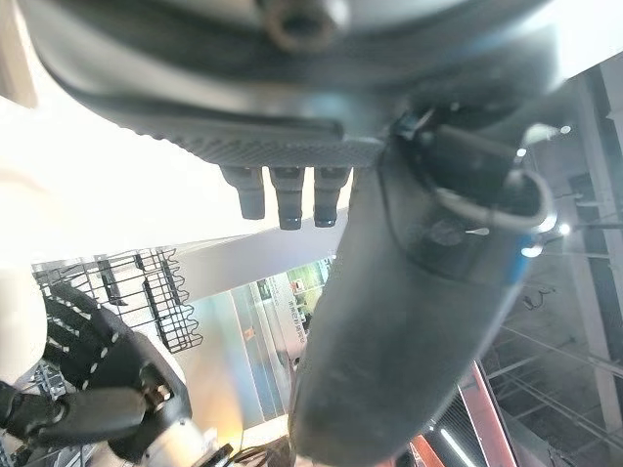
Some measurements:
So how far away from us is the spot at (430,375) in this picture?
Looks like 3.0 in.

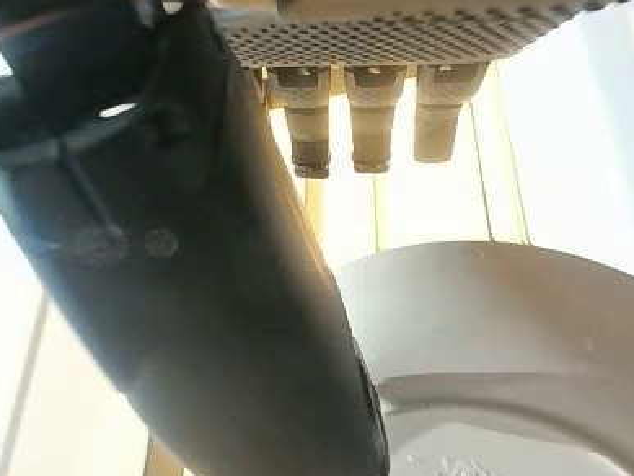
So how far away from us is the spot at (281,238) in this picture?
Looks like 2.7 in.

